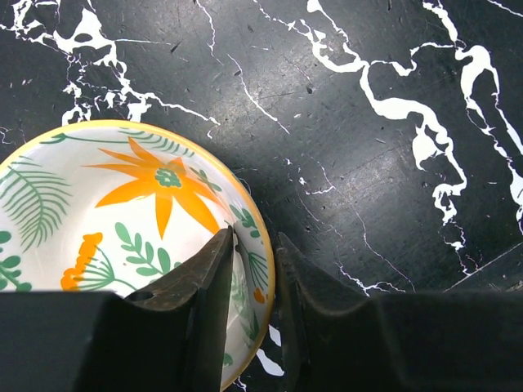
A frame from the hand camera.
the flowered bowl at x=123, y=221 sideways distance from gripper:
7.2 cm to the left.
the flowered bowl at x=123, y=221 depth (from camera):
17.8 cm.
